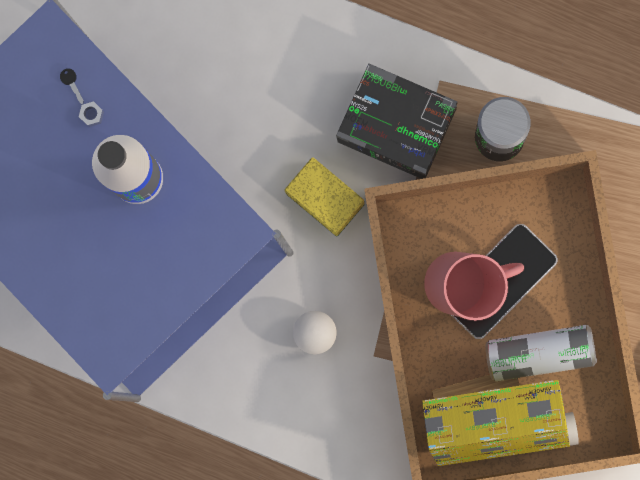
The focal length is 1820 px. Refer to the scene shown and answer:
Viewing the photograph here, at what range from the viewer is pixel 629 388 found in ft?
7.52

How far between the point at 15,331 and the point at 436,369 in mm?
560

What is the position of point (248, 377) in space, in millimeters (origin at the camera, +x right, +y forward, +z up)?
(-94, 2394, -181)

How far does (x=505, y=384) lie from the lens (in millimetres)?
2336

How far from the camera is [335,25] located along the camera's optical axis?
2.44m

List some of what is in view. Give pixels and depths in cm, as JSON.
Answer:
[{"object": "mug", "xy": [468, 284], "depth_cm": 236.9}, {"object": "key", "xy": [70, 81], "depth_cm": 219.5}]

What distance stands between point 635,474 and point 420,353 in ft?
1.04

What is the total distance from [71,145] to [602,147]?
27.70 inches

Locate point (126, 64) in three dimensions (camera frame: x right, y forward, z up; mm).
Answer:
(-260, 2444, 236)

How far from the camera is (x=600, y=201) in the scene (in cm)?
231.8

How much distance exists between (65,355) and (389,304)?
0.44 m

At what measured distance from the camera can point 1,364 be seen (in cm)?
330.0

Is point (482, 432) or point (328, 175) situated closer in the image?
point (482, 432)

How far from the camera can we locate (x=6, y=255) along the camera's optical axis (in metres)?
2.18

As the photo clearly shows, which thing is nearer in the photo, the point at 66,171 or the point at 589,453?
the point at 66,171

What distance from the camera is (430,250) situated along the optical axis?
2.39 meters

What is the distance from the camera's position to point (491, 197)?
94.39 inches

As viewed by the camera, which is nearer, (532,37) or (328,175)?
(328,175)
